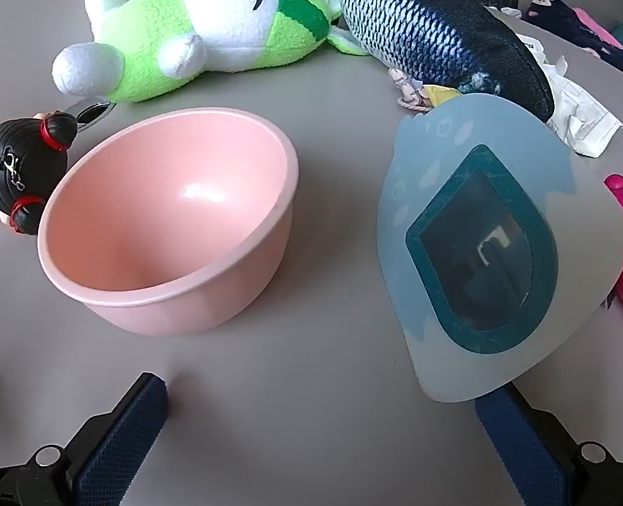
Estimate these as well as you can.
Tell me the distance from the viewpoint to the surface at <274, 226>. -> 11.0 cm.
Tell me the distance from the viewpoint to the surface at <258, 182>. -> 15.2 cm.
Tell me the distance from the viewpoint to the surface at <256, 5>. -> 21.4 cm.
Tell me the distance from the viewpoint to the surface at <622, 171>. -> 20.0 cm.
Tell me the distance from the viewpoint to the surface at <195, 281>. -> 9.7 cm.
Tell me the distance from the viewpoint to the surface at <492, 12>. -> 44.7 cm.
